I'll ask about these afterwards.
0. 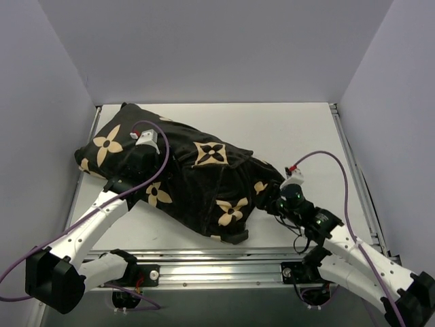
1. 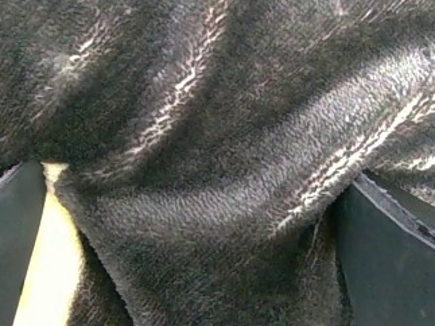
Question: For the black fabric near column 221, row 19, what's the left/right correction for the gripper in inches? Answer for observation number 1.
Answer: 0.3 inches right.

